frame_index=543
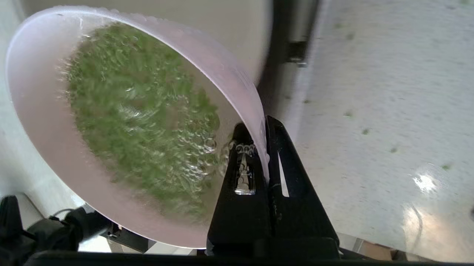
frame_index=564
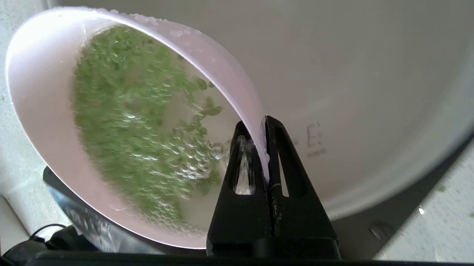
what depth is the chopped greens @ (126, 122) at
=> 151 millimeters
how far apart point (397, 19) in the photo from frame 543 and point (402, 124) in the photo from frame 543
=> 125 millimeters
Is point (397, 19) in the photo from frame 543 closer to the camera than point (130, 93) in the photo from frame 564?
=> No
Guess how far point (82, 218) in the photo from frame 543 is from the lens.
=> 516 millimeters
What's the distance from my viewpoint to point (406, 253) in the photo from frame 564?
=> 326 millimeters
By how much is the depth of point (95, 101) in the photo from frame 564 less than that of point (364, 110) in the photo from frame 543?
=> 167 millimeters
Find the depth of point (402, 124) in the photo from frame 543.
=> 299 millimeters
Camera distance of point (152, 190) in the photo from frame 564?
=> 165 millimeters
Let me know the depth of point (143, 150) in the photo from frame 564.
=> 158 millimeters
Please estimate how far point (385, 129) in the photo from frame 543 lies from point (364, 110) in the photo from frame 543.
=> 35 millimeters
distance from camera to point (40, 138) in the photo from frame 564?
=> 139 millimeters
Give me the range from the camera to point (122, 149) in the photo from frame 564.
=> 160 millimeters
